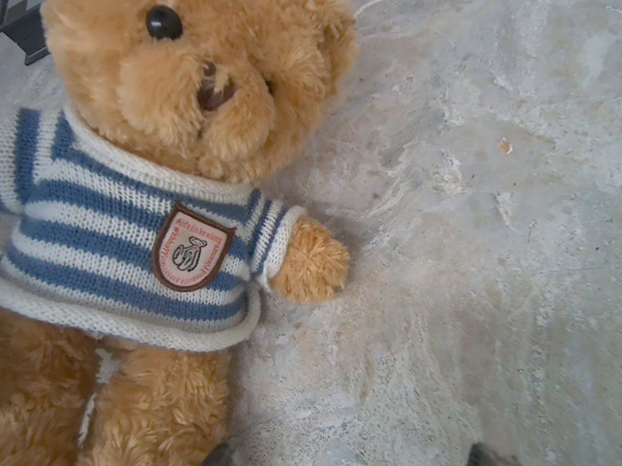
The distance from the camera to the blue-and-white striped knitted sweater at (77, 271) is 0.158 m.
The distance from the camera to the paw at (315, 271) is 0.203 m.
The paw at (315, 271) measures 0.037 m across.
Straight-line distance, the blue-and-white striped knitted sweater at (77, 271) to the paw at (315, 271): 0.109 m.
